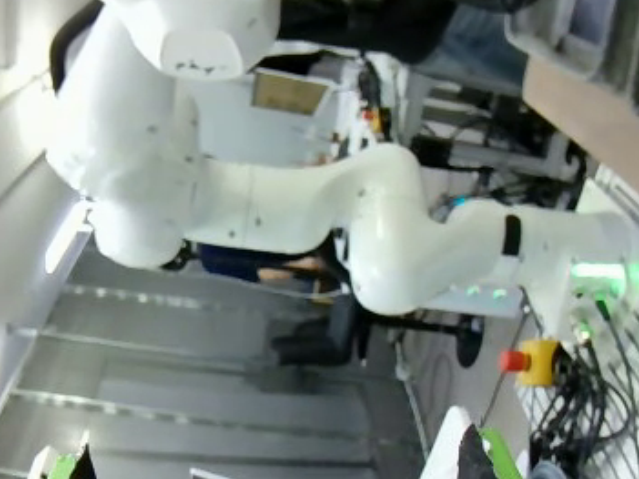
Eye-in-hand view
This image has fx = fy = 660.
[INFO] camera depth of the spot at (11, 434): 3.5 metres
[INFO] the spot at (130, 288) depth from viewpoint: 4.7 metres
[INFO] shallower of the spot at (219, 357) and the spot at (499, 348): the spot at (499, 348)
